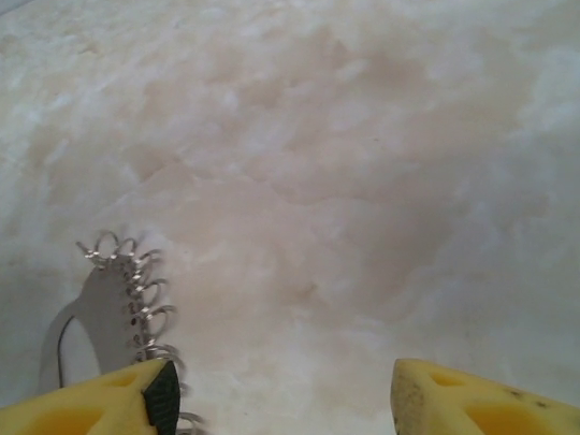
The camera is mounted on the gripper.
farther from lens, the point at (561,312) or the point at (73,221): the point at (73,221)
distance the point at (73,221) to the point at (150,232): 7.3 cm
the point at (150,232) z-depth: 25.8 cm
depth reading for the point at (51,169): 32.6 cm
